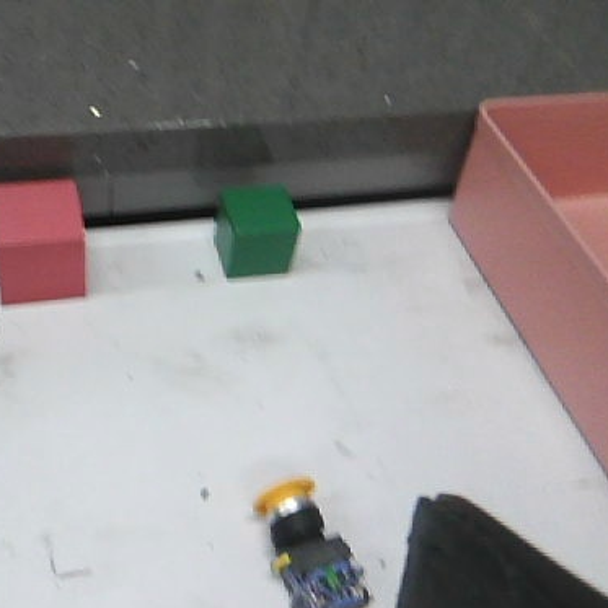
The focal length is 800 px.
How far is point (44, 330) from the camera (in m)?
0.536
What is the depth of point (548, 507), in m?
0.475
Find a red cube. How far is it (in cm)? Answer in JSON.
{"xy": [36, 229], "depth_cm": 51.0}
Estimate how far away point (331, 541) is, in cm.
42.1
